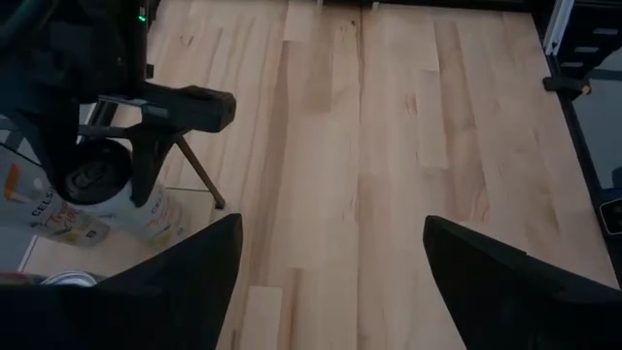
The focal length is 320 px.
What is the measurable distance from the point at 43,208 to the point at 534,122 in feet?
2.127

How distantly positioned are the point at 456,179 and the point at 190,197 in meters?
0.369

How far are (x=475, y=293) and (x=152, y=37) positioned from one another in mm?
655

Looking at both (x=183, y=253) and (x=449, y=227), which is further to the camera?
(x=449, y=227)

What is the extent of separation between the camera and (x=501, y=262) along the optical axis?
7.2cm

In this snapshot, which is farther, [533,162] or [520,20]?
[520,20]

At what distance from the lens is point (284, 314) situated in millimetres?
378

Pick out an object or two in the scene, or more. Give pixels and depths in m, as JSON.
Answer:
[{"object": "bare table", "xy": [418, 127], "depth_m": 0.494}]

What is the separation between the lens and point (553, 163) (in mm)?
472

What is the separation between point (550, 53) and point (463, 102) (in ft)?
0.706

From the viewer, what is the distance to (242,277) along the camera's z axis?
1.296ft

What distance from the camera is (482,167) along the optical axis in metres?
0.467

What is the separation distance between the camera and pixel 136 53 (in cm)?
20.3

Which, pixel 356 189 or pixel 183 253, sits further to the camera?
pixel 356 189

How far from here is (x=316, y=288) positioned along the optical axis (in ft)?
1.286

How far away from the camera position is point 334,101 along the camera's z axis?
0.512 m

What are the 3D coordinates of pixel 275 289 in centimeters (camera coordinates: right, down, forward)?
(-4.7, 13.8, 39.0)

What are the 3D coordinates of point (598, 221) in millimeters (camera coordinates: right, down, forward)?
(397, 60, 434)
